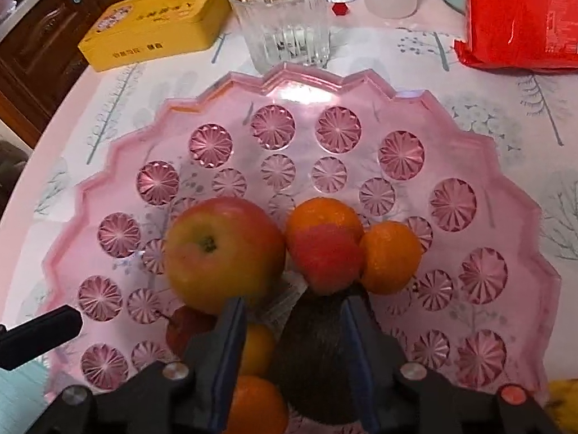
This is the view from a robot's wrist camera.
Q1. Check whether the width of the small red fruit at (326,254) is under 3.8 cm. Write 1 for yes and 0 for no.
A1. 1

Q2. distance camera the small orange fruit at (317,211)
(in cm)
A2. around 18.8 cm

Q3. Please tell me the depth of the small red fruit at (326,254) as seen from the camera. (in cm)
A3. around 14.9 cm

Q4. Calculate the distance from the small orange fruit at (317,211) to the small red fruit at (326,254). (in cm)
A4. around 4.4 cm

